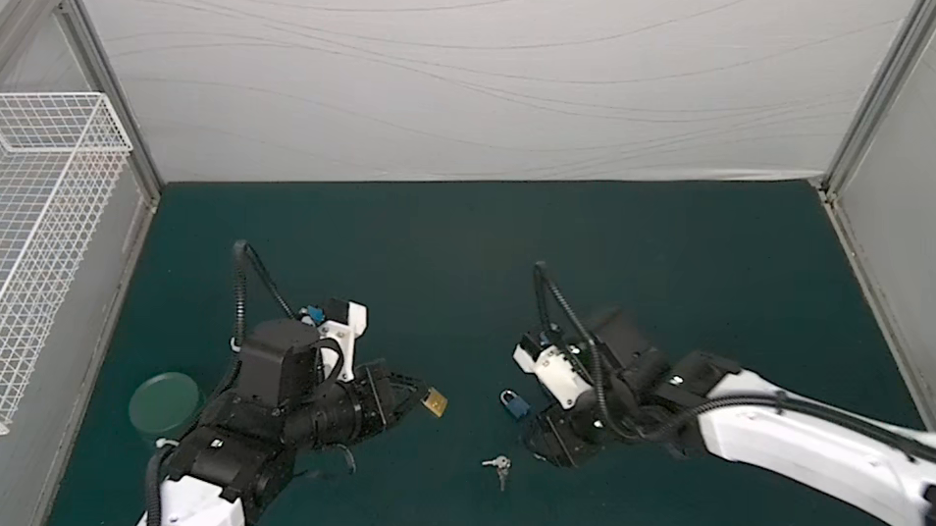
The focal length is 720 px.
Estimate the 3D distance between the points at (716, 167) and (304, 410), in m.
0.862
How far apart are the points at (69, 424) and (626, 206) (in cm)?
91.5
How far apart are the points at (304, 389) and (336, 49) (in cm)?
60.2
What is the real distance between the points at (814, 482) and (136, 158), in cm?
108.9
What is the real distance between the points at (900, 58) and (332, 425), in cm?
97.4
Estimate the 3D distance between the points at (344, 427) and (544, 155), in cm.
70.1
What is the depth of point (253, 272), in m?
0.717
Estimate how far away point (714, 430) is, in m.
0.585
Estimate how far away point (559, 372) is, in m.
0.785
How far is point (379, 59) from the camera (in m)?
1.090
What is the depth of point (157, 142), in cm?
119.1
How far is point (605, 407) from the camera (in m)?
0.669
